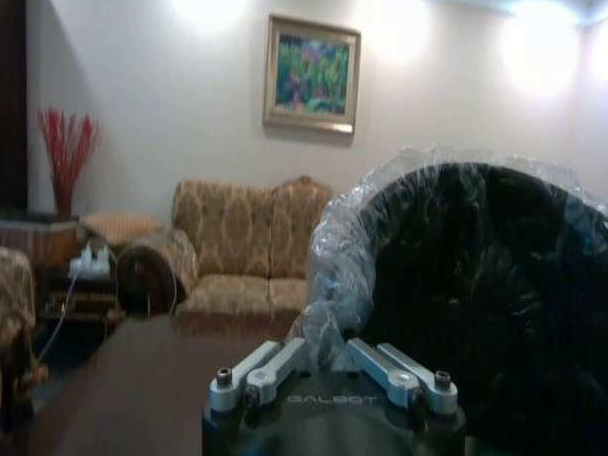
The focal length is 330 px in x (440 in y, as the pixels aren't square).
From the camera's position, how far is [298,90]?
2769mm

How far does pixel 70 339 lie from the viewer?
74.73 inches

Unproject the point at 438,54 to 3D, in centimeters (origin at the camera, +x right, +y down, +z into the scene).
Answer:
(121.8, -118.4, 291.5)

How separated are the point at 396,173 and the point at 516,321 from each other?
13.2 centimetres

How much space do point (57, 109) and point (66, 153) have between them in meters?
0.349

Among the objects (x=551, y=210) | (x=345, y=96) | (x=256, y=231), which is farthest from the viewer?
(x=345, y=96)

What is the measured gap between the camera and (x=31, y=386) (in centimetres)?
133.3

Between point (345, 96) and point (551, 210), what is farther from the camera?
point (345, 96)

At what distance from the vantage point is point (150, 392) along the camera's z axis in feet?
3.132

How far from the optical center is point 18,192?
2443mm

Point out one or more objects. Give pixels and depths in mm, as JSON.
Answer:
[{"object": "bin", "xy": [481, 312], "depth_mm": 264}]

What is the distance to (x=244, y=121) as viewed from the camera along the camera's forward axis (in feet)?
8.968

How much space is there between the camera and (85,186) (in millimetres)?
2584

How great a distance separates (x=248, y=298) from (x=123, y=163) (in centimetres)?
149.9

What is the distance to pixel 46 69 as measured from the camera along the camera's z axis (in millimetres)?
2485

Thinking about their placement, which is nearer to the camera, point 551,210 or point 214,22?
point 551,210

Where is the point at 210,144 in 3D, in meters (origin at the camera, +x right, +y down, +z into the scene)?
(-0.786, -0.528, 2.707)

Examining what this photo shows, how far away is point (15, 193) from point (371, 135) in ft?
9.304
